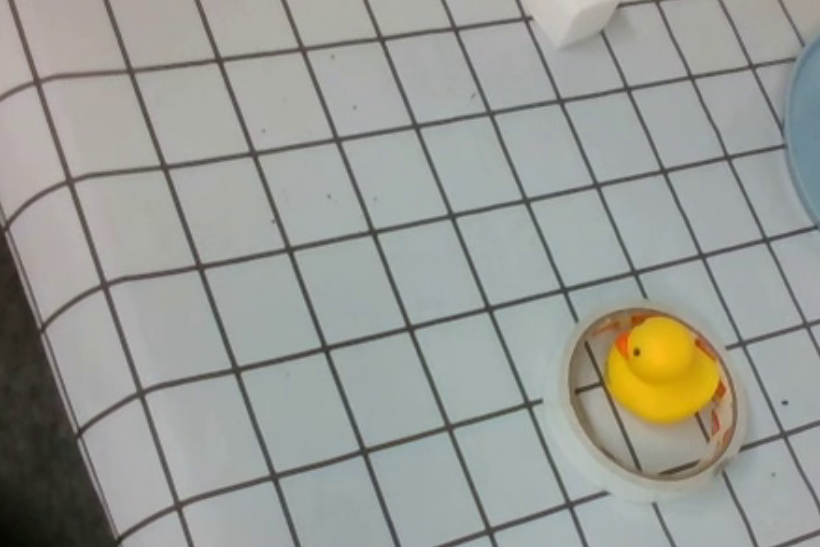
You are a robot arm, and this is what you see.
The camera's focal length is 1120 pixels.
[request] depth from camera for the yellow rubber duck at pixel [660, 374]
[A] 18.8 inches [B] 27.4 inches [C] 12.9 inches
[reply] [A]
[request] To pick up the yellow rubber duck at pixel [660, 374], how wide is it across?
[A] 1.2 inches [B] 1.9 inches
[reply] [B]
